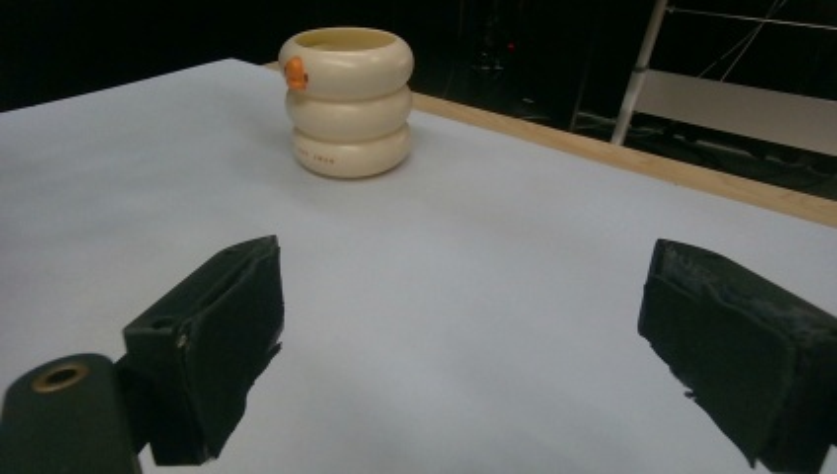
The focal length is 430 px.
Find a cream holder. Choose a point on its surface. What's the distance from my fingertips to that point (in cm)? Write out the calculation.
Where the fingertips would meet: at (451, 261), depth ≈ 11.2 cm
Cream holder: at (346, 64), depth ≈ 29.6 cm
Ahead = object depth - fingertip depth = 29.6 - 11.2 = 18.4 cm
Right of the fingertips ≈ -5.8 cm
Down from the fingertips ≈ -12.5 cm
Straight-line distance = √(ahead² + right² + down²) = √(18.4² + (-5.8)² + (-12.5)²) = 23.0 cm
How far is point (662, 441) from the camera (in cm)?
18.2
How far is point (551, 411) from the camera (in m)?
0.191
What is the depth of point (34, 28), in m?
0.691
